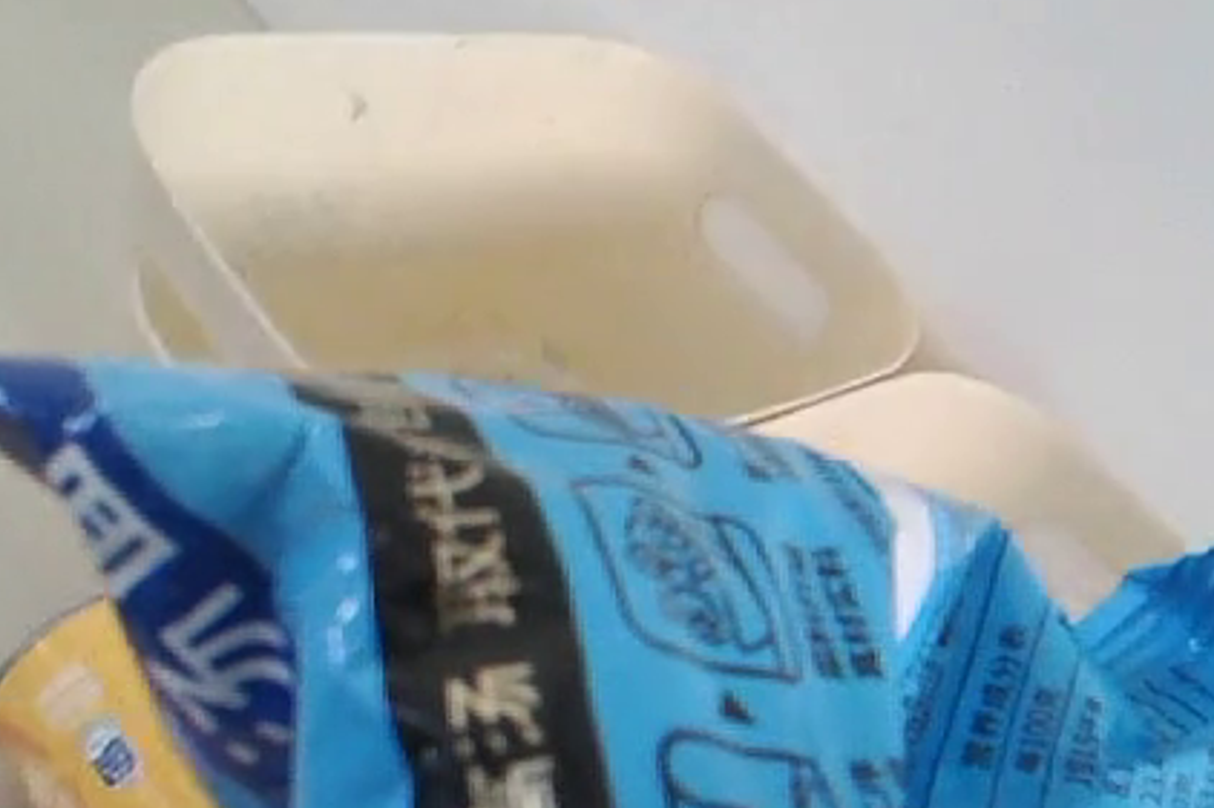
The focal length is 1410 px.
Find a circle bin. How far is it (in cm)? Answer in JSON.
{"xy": [533, 208], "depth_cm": 56.2}
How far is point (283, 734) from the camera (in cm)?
8.2
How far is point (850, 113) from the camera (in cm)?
51.4
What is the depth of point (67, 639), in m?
0.38
